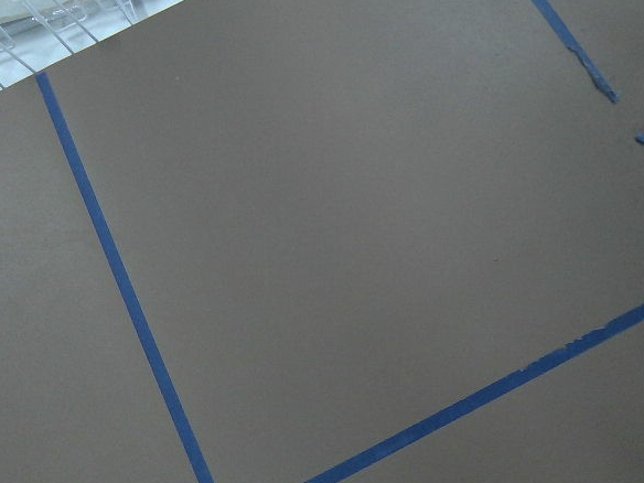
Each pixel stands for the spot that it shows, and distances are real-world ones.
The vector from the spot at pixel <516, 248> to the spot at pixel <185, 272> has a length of 25.2 cm.
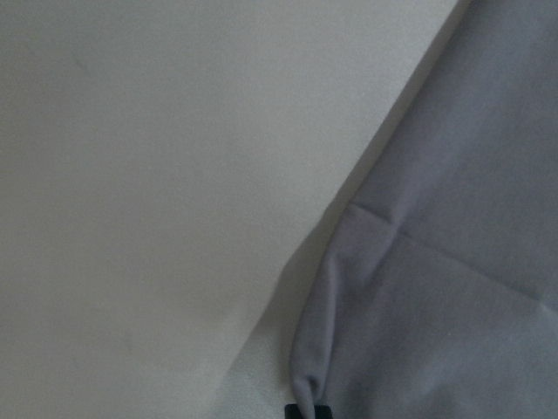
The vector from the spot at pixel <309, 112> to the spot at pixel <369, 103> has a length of 2.7 cm.
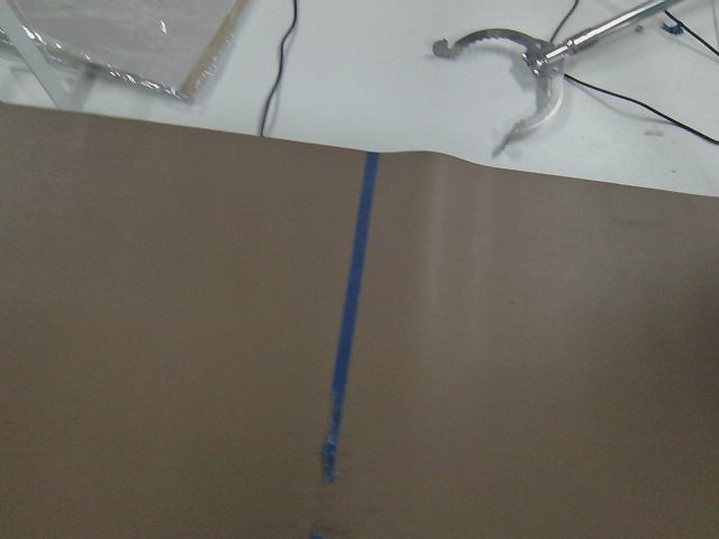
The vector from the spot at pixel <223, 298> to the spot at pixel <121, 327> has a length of 7.2 cm.
